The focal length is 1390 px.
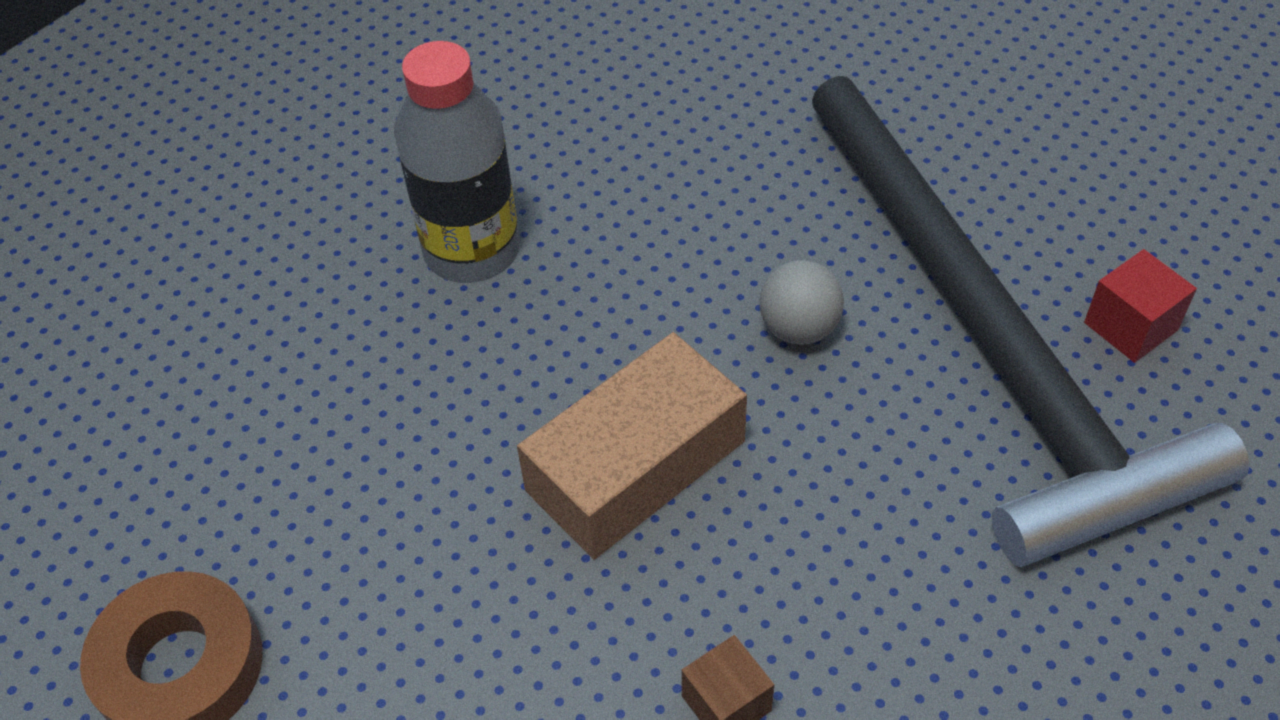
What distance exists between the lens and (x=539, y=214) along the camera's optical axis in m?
0.726

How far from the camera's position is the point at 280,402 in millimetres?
658

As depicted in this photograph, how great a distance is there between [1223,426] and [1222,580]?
6.7 centimetres

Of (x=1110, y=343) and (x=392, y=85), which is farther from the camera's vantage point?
(x=392, y=85)

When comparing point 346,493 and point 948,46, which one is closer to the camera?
point 346,493

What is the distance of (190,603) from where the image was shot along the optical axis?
0.574 m

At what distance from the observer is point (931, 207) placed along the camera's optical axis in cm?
68.5

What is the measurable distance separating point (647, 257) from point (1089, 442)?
234 millimetres

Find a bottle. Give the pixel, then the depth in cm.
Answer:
(455, 167), 63.4 cm

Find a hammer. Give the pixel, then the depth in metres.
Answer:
(1029, 367), 0.627 metres

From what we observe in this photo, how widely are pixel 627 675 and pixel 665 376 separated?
130 millimetres

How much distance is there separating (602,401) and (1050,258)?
250mm

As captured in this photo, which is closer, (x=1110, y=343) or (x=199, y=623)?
(x=199, y=623)

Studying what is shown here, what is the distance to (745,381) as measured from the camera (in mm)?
657

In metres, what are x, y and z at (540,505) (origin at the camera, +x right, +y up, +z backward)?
(-0.044, -0.065, -0.617)

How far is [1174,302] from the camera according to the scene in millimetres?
637

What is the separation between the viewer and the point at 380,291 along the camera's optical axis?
0.697 metres

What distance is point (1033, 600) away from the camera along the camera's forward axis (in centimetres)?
58.4

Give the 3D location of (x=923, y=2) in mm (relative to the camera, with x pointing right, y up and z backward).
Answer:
(167, 211, -818)
